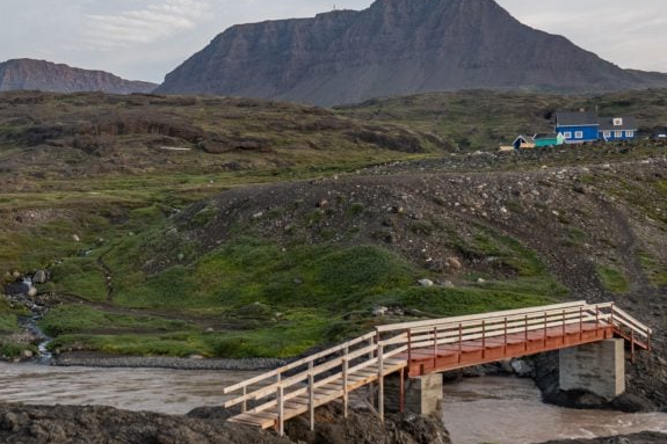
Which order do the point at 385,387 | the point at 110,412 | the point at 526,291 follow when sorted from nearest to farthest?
the point at 110,412
the point at 385,387
the point at 526,291

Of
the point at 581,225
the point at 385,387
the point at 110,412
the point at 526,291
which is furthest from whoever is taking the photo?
the point at 581,225

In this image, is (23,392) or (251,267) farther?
(251,267)

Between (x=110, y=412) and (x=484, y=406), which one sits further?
(x=484, y=406)

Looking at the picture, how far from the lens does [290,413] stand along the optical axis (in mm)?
25339

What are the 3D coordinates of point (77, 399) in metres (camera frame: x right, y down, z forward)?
(-12.99, 9.03, 37.14)

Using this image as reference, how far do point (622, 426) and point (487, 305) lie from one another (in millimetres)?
15642

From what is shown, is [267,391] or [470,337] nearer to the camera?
[267,391]

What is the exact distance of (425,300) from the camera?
5169cm

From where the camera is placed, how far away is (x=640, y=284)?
190 feet

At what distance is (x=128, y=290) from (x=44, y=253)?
1608 centimetres

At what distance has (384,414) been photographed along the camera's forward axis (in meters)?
29.3

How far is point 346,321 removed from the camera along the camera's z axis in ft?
160

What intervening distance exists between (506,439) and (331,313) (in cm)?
2192

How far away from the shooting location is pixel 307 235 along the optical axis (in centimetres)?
6609

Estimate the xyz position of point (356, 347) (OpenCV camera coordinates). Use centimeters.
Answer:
(124, 708, 4313)

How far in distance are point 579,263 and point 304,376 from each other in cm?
4084

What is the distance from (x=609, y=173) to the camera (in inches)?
3122

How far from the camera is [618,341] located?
41.0m

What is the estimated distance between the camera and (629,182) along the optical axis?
78.3 metres

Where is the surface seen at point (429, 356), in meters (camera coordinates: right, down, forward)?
(3.91, 5.59, 32.04)

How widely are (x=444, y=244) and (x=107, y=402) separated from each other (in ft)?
110

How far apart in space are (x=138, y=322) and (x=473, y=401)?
2714 centimetres
